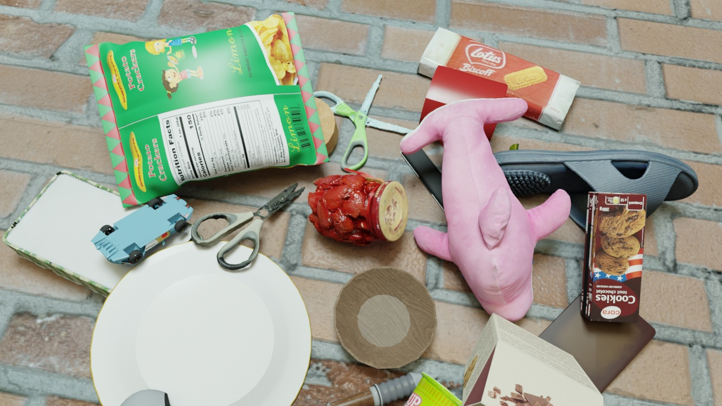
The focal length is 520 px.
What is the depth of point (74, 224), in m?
0.596
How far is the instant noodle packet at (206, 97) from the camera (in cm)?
63.3
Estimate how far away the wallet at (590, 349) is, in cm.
59.7
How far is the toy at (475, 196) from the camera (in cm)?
57.9
